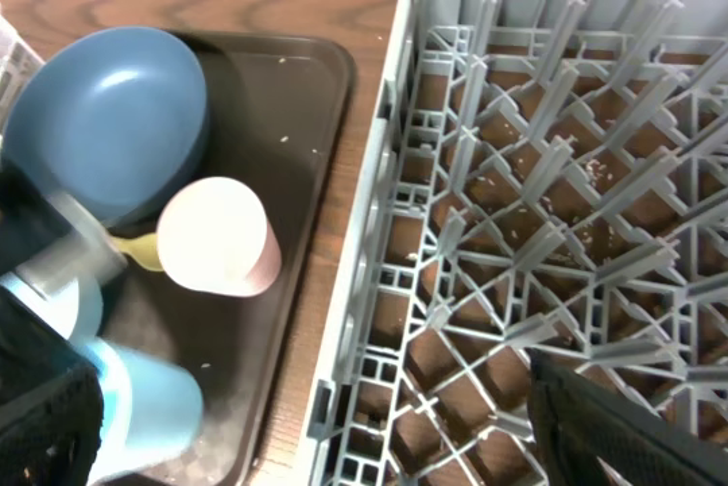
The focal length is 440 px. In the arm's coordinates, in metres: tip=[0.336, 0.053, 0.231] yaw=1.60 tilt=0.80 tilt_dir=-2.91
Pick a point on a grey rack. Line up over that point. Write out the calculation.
Grey rack: pixel (545, 230)
Going straight down, the gripper lands at: (374, 400)
Error right in the picture ≈ 0.114 m
Error up in the picture ≈ 0.101 m
Picture right, in the arm's axes = (cos(yaw), sin(yaw)) = (cos(1.60), sin(1.60)) = (-0.029, 1.000)
Picture up, in the arm's axes = (-sin(yaw), cos(yaw)) = (-1.000, -0.029)
Move = error right × picture right + error up × picture up = 0.114 × (-0.029, 1.000) + 0.101 × (-1.000, -0.029) = (-0.104, 0.111) m
New position = tip + move = (0.336, 0.053) + (-0.104, 0.111) = (0.232, 0.164) m
Length of the move = √((-0.104)² + 0.111²) = 0.152 m
Lined up before moving (within 0.02 m)? 0.152 ≥ 0.02, so no
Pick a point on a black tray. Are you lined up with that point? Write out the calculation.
Black tray: pixel (278, 78)
Going straight down, the gripper lands at: (374, 400)
Error right in the picture ≈ -0.077 m
Error up in the picture ≈ 0.286 m
Picture right, in the arm's axes = (cos(yaw), sin(yaw)) = (cos(1.60), sin(1.60)) = (-0.029, 1.000)
Picture up, in the arm's axes = (-sin(yaw), cos(yaw)) = (-1.000, -0.029)
Move = error right × picture right + error up × picture up = -0.077 × (-0.029, 1.000) + 0.286 × (-1.000, -0.029) = (-0.284, -0.085) m
New position = tip + move = (0.336, 0.053) + (-0.284, -0.085) = (0.052, -0.032) m
Length of the move = √((-0.284)² + (-0.085)²) = 0.296 m
Lined up (within 0.02 m)? 0.296 ≥ 0.02, so no
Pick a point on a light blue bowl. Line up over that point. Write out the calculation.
Light blue bowl: pixel (108, 122)
Going straight down, the gripper lands at: (374, 400)
Error right in the picture ≈ -0.251 m
Error up in the picture ≈ 0.261 m
Picture right, in the arm's axes = (cos(yaw), sin(yaw)) = (cos(1.60), sin(1.60)) = (-0.029, 1.000)
Picture up, in the arm's axes = (-sin(yaw), cos(yaw)) = (-1.000, -0.029)
Move = error right × picture right + error up × picture up = -0.251 × (-0.029, 1.000) + 0.261 × (-1.000, -0.029) = (-0.254, -0.259) m
New position = tip + move = (0.336, 0.053) + (-0.254, -0.259) = (0.082, -0.206) m
Length of the move = √((-0.254)² + (-0.259)²) = 0.363 m
Lined up before moving (within 0.02 m)? 0.363 ≥ 0.02, so no
